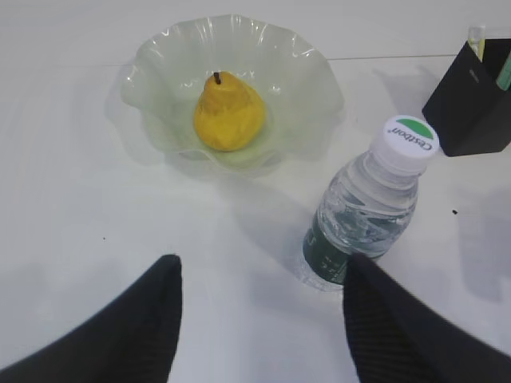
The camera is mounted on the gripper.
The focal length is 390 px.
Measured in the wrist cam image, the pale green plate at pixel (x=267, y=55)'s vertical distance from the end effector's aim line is 45 millimeters up.
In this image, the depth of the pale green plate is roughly 455 millimeters.
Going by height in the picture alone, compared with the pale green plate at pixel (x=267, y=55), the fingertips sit lower.
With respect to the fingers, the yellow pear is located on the left.
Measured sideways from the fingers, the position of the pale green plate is 8 millimeters right.
